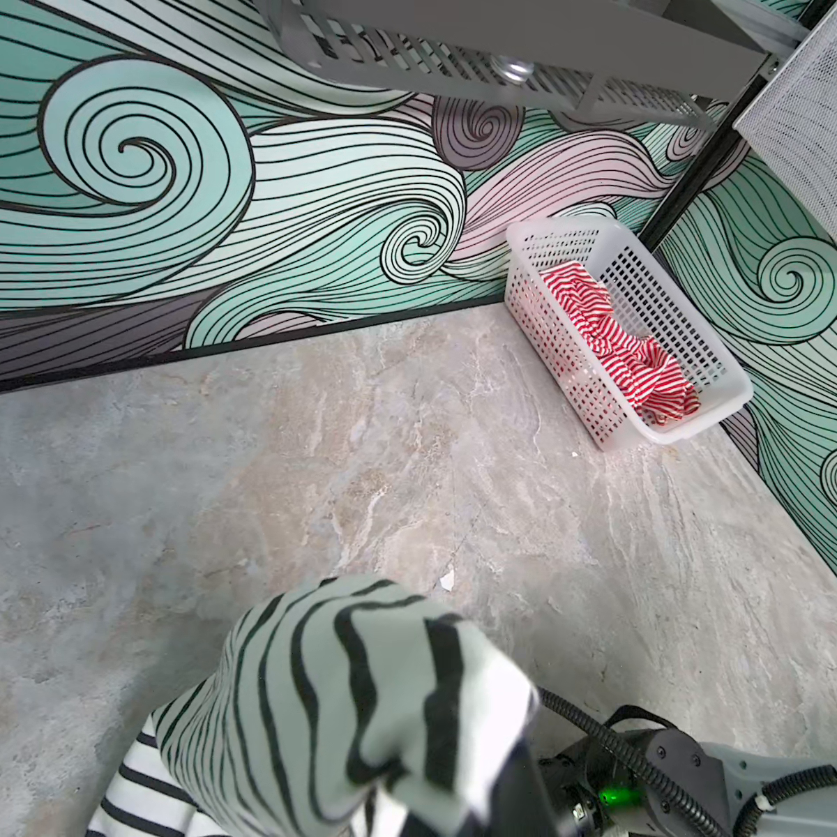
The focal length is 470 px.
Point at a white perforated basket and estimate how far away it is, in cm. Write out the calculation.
Position in the image: (716, 361)
Edges: (545, 218), (689, 437)
Apparent size = sqrt((689 - 545)^2 + (437 - 218)^2) = 262 px
True size ≈ 33.9 cm
Depth = focal length * true size / apparent size = 470 * 33.9 / 262 = 60.8 cm
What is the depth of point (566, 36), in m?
0.27
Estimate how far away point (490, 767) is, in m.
0.07
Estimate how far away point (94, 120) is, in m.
0.32
